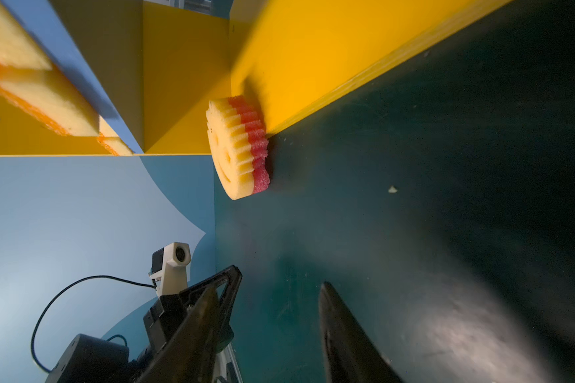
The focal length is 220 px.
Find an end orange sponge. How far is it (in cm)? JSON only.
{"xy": [236, 131], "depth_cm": 22.0}
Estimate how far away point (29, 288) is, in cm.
49.4
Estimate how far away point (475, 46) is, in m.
0.082
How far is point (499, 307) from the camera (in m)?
0.078
